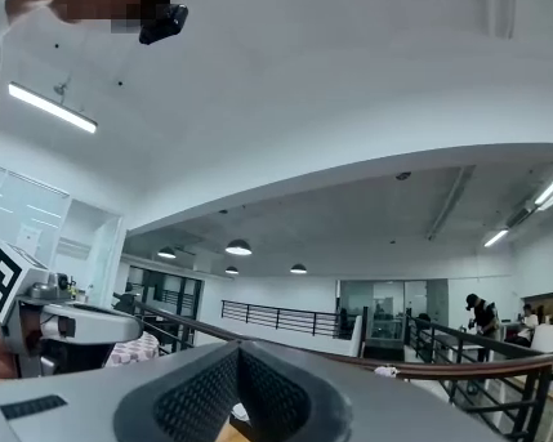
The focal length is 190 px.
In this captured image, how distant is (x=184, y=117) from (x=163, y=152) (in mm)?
867

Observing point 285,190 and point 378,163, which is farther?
point 285,190

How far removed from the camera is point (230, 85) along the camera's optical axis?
2.224 meters

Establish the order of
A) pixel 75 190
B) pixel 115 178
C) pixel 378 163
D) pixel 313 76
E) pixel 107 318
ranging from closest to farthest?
pixel 107 318
pixel 378 163
pixel 313 76
pixel 75 190
pixel 115 178

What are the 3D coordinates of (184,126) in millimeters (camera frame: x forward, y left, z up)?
(2755, 1377, 1526)

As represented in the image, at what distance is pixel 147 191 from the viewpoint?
120.79 inches

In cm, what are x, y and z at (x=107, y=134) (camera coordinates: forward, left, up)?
(253.9, 282.4, 163.1)

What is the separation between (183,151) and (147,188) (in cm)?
110.0

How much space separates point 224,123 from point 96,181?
94.33 inches

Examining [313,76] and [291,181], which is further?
[313,76]

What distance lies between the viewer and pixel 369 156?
4.103 feet

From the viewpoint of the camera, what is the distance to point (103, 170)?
101.30 inches

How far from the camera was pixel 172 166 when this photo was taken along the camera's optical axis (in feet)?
9.165

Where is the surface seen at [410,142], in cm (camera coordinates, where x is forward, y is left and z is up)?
(114.5, -86.3, 51.5)

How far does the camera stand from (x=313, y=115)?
165.7cm

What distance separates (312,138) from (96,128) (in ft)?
7.905

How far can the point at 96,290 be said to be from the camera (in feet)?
8.071

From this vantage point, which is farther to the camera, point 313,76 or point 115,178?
point 115,178

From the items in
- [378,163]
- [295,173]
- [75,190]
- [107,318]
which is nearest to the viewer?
[107,318]

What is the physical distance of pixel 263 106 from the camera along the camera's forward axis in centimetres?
206.8

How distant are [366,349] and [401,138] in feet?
20.406

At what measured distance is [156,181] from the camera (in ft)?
9.765

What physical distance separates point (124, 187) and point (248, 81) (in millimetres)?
2710
